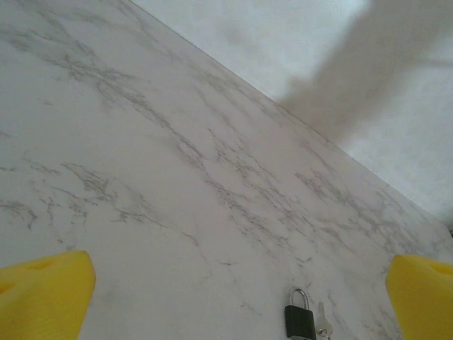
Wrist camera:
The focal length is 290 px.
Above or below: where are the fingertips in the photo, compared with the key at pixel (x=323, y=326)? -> above
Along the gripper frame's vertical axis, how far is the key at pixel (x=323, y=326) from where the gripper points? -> 8.4 in down
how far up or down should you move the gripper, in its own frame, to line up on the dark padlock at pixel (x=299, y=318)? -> 7.1 in down
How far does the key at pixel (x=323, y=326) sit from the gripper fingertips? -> around 10.3 in
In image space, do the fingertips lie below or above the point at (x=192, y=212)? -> below
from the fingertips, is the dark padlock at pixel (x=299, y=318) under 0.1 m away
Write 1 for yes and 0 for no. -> 0
